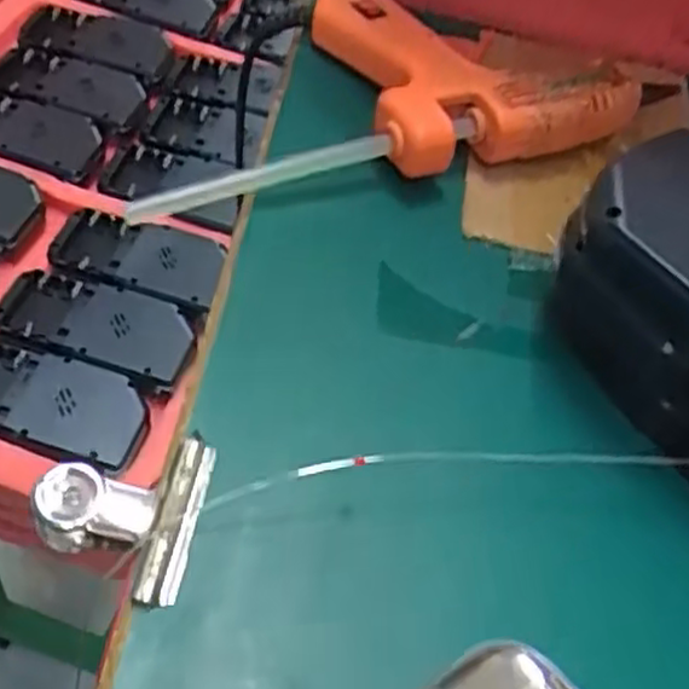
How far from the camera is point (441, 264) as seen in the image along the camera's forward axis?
1.061 feet

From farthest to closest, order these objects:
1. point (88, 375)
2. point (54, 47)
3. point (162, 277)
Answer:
point (54, 47) > point (162, 277) > point (88, 375)

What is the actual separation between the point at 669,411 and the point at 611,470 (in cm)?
3.2

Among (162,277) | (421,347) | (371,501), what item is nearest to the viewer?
(371,501)

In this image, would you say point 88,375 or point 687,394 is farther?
point 88,375

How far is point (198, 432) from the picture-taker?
262mm

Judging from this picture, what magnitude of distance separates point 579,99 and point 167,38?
44.9 centimetres

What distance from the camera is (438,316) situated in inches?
12.15

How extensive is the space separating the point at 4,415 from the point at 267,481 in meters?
0.279

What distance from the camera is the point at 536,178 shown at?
0.361 metres

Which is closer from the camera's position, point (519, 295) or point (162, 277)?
point (519, 295)

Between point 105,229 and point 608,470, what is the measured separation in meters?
0.409

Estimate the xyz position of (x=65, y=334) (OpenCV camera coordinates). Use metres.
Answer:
(-0.160, -0.006, 0.504)

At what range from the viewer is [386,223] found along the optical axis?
1.099 ft

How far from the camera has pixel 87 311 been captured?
0.519 meters

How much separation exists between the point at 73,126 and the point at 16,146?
0.139ft

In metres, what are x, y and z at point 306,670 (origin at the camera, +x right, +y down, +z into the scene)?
(-0.012, 0.099, 0.265)

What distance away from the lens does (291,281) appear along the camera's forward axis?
312 mm

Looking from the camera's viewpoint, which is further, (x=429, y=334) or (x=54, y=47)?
(x=54, y=47)

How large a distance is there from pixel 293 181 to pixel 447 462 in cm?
13.1

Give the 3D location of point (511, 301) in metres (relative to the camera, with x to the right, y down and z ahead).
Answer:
(0.061, -0.016, 0.323)

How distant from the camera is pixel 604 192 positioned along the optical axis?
0.881 ft

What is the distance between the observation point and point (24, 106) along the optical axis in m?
0.637
